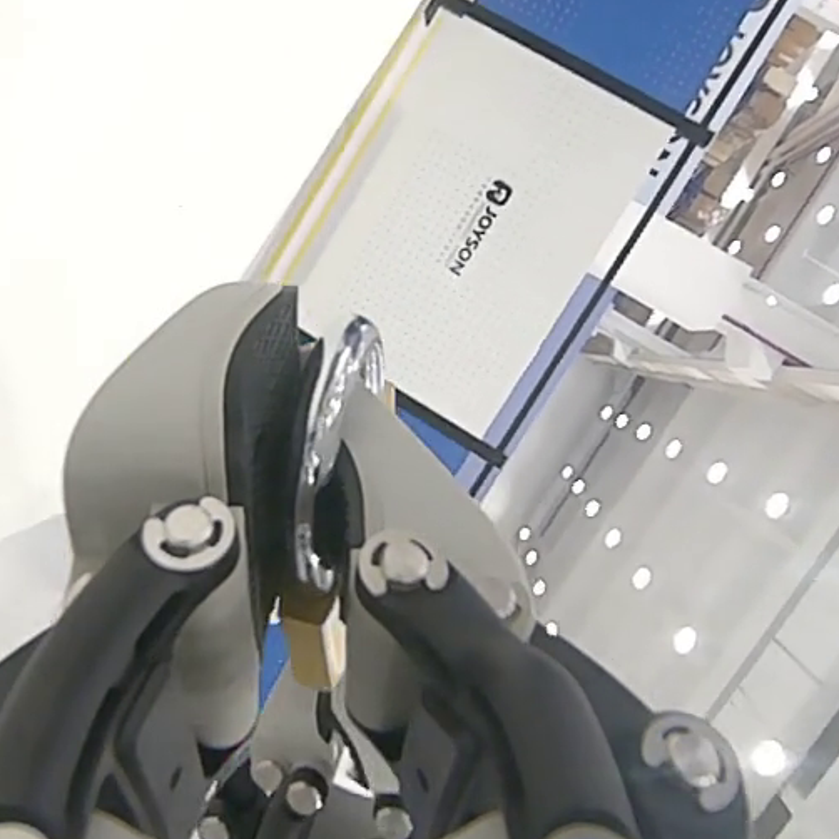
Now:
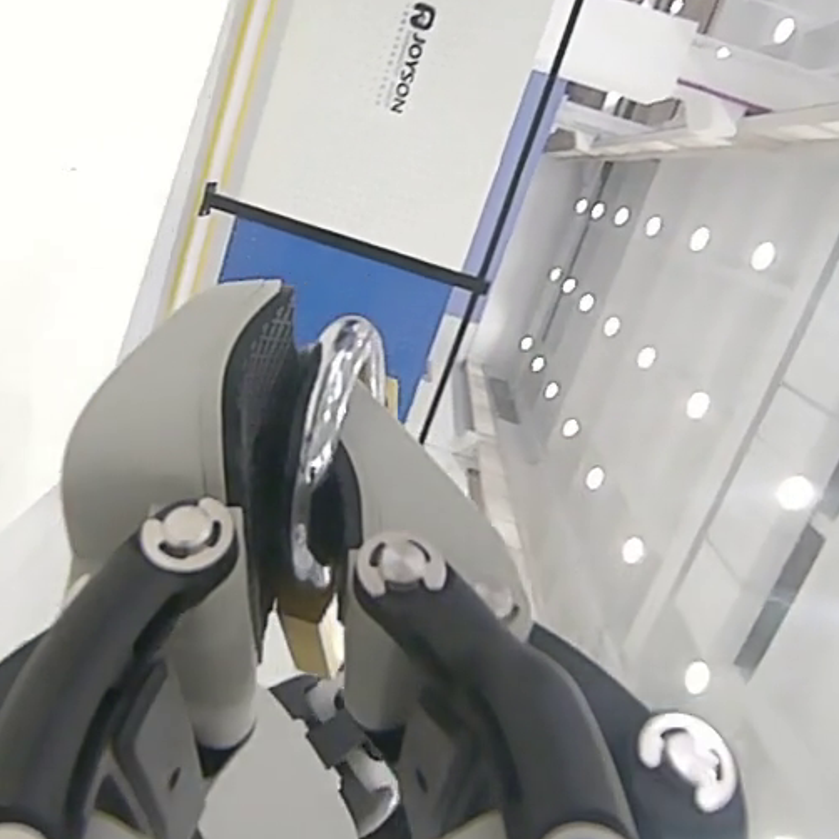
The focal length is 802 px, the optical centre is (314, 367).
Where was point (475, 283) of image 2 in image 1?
[492, 454]
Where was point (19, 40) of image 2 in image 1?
[180, 65]
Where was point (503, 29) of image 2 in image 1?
[570, 226]
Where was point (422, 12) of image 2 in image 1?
[499, 189]
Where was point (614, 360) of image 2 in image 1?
[608, 572]
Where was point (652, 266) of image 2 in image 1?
[665, 488]
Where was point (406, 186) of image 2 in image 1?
[447, 345]
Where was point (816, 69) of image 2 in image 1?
out of view
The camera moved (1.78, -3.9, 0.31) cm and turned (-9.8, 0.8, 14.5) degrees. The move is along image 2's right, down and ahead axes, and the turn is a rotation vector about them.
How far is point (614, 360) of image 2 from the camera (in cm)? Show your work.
In image 1: (608, 572)
Lens distortion: small
Without the rotation = (608, 572) rotated by (9.8, -0.8, -14.5) degrees = (613, 356)
Parallax in y = 356 - 360 = -4 px, too small to triangulate
Depth by eye ≈ 1102.7 cm
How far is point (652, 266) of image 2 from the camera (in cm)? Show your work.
In image 1: (665, 488)
Lens distortion: small
Without the rotation = (665, 488) rotated by (9.8, -0.8, -14.5) degrees = (653, 262)
Parallax in y = 262 - 266 = -4 px, too small to triangulate
Depth by eye ≈ 1087.2 cm
